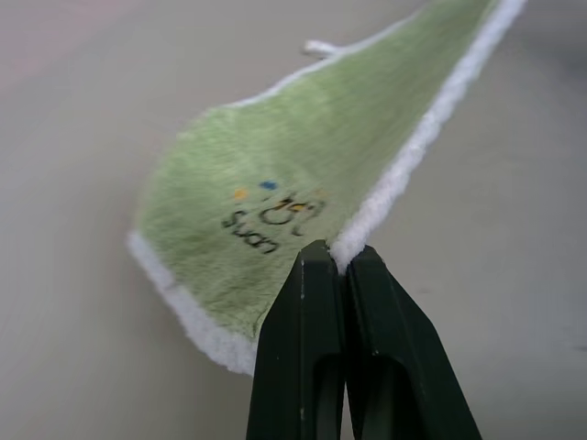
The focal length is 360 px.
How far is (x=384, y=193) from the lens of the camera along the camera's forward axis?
0.294 feet

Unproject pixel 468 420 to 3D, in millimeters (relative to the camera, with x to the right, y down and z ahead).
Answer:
(27, 31, 54)

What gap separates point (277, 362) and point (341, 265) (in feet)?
0.090

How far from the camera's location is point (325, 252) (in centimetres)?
8.1

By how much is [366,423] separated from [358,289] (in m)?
0.025

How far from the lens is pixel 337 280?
0.074 meters

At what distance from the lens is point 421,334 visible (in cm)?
6.4

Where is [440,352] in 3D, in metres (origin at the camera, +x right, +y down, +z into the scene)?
(0.026, 0.023, 0.062)

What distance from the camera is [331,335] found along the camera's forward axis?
0.201 ft

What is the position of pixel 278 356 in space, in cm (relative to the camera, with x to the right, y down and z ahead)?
(-0.2, 2.3, 6.1)

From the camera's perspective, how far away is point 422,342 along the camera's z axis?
6.3cm

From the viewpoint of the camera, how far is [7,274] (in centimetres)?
20.9

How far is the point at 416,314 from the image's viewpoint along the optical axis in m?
0.067

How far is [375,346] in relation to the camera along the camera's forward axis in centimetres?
6.0

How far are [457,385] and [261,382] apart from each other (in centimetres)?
3.2
